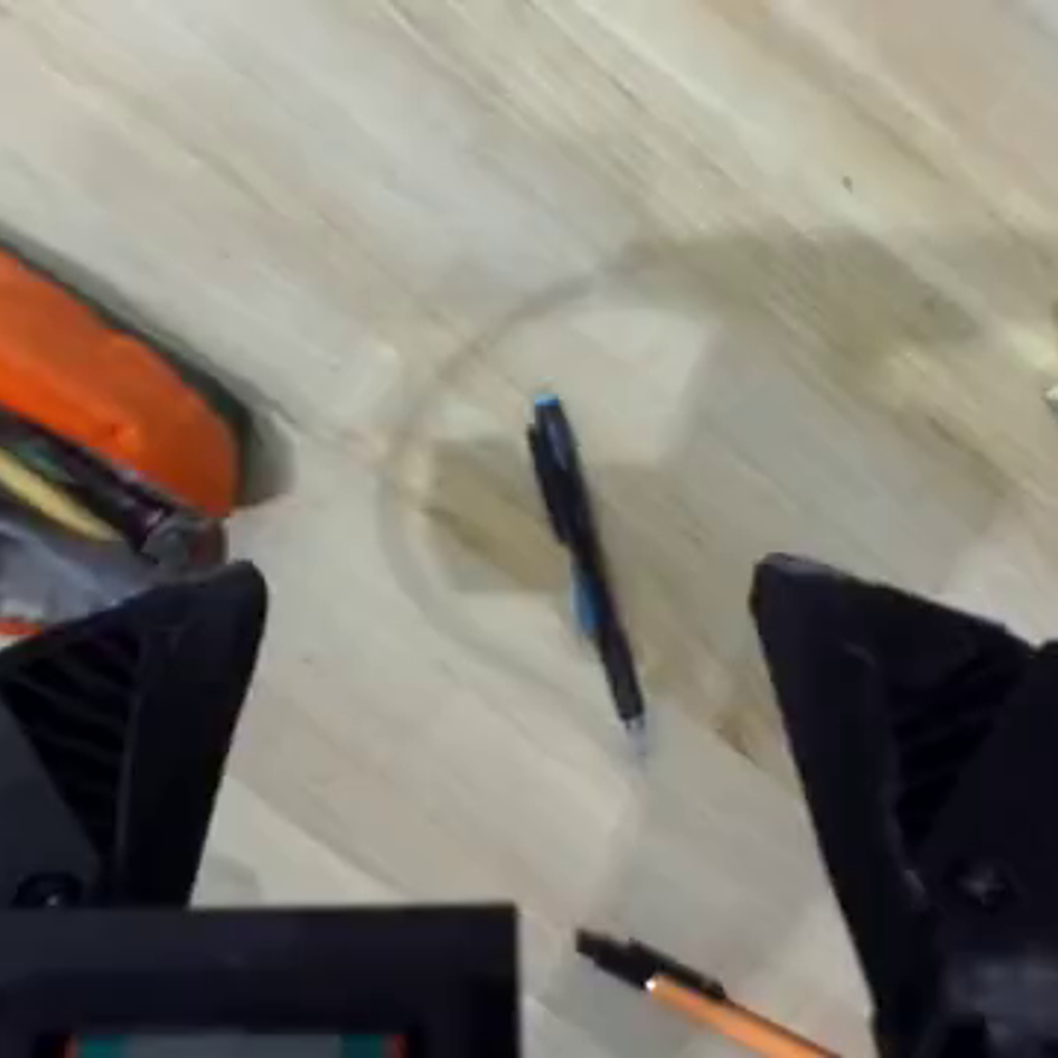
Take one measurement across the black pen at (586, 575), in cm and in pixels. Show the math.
Physical size ≈ 14.6 cm
Endpoints: (539, 399), (634, 753)
Apparent size = √((634 - 539)² + (753 - 399)²) = 367 px
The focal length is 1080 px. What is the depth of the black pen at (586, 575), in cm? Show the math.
Depth = focal length · physical size / apparent size = 1080 · 14.6 / 367 = 43.0 cm
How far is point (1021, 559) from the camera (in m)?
0.405
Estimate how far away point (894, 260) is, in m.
0.391
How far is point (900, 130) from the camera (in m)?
0.384
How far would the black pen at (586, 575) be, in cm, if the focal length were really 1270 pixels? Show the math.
Depth = focal length · physical size / apparent size = 1270 · 14.6 / 367 = 50.5 cm
